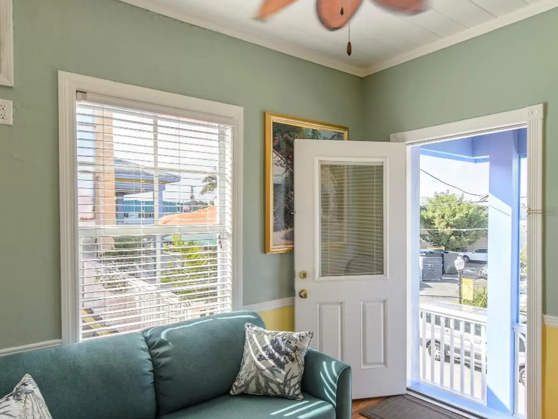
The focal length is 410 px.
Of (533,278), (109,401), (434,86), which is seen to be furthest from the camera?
(434,86)

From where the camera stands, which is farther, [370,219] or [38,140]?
[370,219]

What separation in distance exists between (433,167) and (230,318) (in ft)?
10.3

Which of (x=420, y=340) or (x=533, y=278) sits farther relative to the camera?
(x=420, y=340)

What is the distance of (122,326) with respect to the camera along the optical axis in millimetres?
2434

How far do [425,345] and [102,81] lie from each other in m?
3.38

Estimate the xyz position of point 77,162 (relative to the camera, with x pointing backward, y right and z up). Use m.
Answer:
(-2.33, -1.08, 0.25)

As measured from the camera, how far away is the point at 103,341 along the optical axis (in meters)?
2.14

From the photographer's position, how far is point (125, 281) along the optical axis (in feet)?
8.06

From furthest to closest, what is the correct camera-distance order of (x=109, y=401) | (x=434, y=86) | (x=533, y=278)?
(x=434, y=86), (x=533, y=278), (x=109, y=401)

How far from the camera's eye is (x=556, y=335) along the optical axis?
2.32 m

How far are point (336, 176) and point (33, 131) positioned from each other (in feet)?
6.55

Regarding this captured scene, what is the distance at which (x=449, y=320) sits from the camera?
362 cm

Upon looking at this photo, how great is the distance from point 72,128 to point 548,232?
2.79 meters

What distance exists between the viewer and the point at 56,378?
190 cm

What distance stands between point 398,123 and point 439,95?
0.40 m

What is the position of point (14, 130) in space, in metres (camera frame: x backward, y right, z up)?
(-2.14, -1.29, 0.38)

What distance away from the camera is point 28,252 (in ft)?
7.06

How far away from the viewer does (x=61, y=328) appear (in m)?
2.22

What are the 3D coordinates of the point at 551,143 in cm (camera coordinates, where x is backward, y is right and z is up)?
(-240, 165, 39)

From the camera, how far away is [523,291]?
145 inches

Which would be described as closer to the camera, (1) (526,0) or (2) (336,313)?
(1) (526,0)

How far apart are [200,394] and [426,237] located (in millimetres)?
3393
